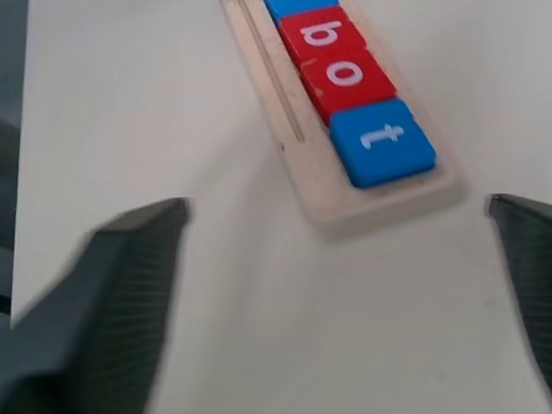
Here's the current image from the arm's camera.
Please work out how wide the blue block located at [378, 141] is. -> ~3.3 centimeters
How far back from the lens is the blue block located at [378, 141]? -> ~18.5 centimeters
